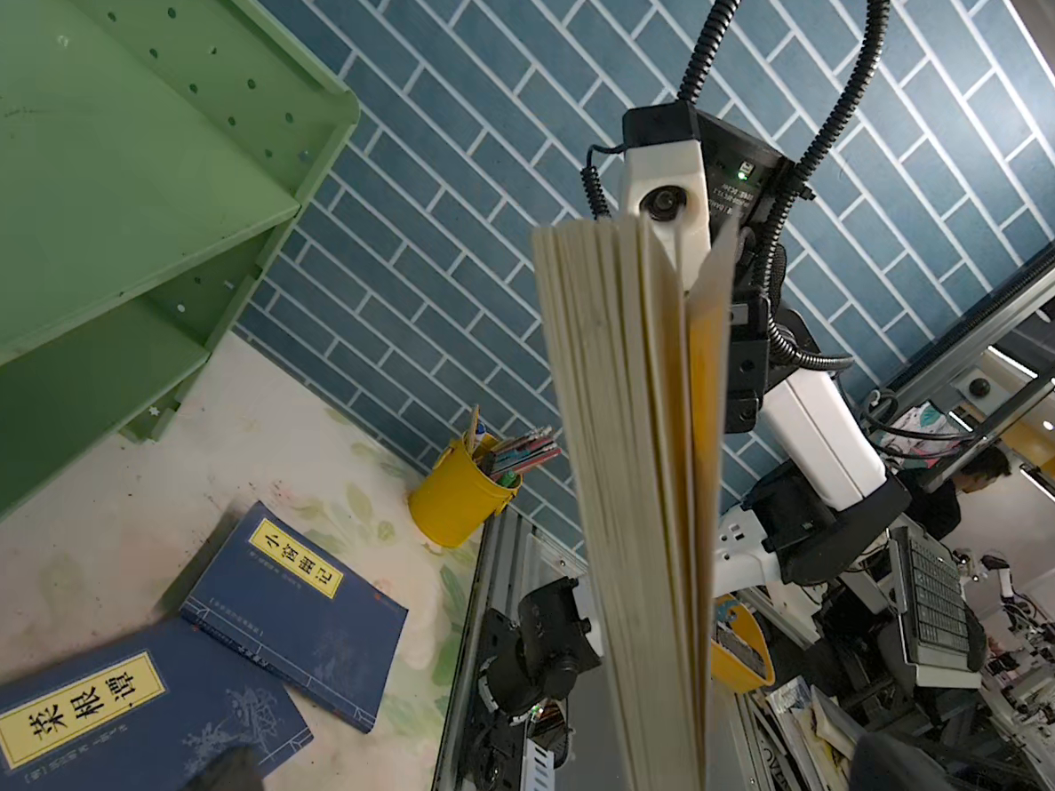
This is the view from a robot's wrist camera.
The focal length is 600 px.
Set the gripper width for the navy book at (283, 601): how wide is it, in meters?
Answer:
0.120 m
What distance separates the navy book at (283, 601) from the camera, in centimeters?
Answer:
53.0 cm
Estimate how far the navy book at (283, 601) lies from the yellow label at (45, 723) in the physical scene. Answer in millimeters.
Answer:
182 mm
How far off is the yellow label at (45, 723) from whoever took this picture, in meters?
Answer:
0.364 m
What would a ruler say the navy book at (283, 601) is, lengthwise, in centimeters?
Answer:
18.2 cm
